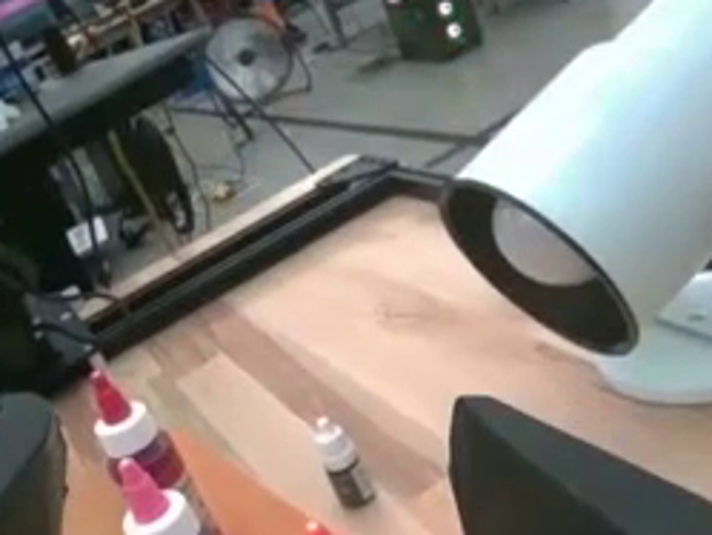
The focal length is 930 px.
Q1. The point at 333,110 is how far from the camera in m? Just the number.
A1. 4.17

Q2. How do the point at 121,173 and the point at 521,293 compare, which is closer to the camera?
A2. point at 521,293

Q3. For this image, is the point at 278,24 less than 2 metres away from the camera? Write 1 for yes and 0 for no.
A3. 0

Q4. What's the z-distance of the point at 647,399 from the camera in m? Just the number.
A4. 0.48

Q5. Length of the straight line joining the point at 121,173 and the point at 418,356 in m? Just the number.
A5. 1.55

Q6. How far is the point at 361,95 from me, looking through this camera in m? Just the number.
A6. 4.17

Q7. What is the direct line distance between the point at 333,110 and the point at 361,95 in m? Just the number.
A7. 0.14

